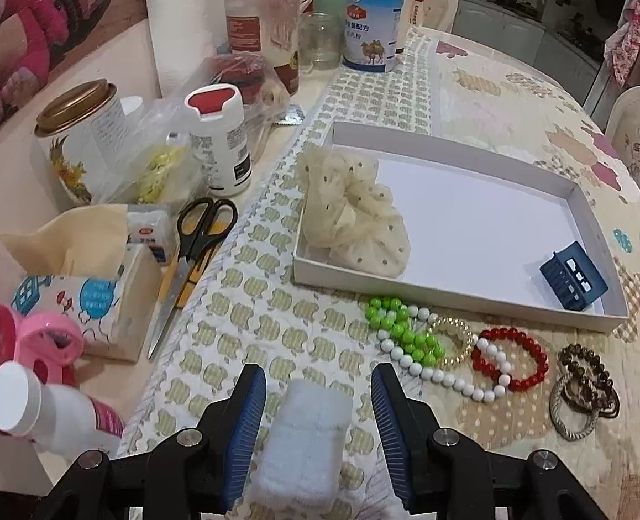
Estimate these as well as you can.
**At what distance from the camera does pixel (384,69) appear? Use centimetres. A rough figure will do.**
Approx. 56 cm.

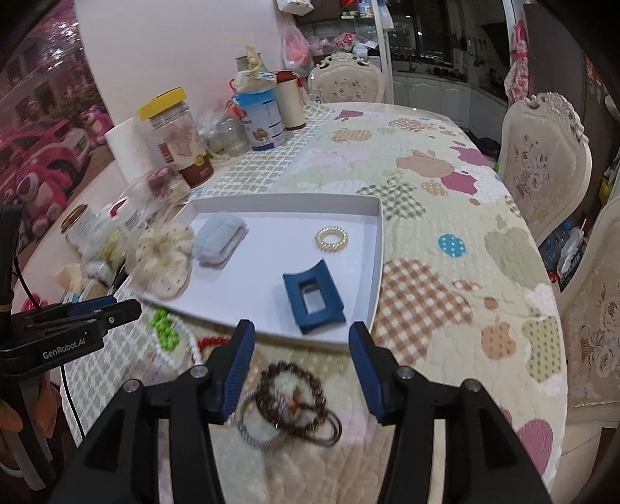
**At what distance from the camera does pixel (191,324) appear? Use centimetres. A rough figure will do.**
Approx. 27 cm.

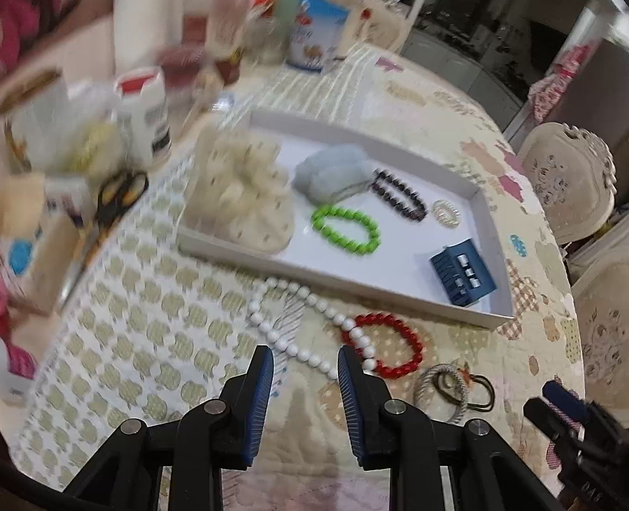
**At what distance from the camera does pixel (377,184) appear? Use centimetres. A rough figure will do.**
Approx. 32 cm.

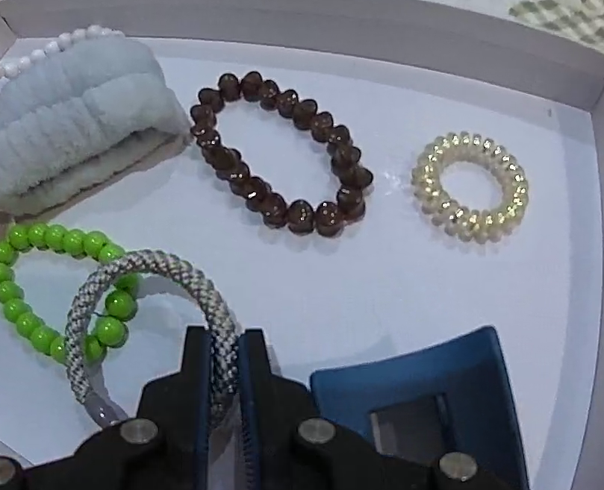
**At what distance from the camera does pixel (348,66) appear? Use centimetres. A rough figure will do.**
Approx. 19 cm.

